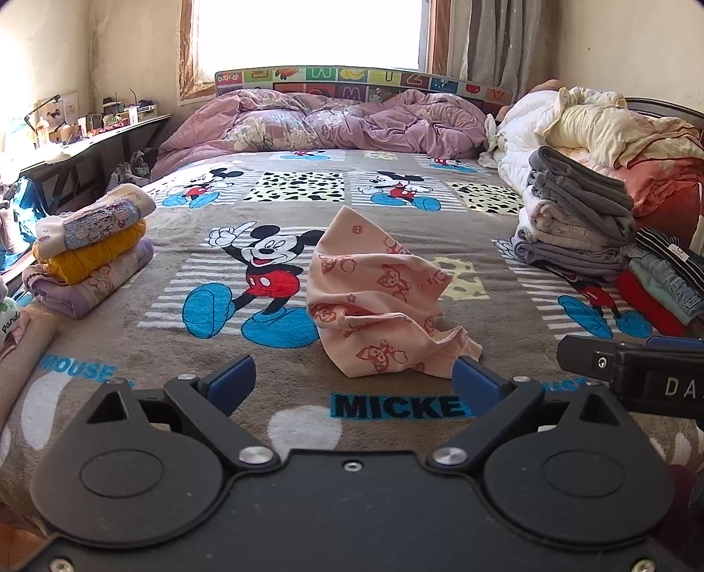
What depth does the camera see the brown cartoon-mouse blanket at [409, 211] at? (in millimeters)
780 mm
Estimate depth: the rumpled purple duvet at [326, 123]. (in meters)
1.414 m
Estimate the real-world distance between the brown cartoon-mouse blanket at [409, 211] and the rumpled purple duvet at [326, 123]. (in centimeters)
89.8 cm
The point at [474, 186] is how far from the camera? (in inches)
41.4 in
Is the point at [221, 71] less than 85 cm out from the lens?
no
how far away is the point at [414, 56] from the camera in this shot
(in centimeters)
161.3 cm
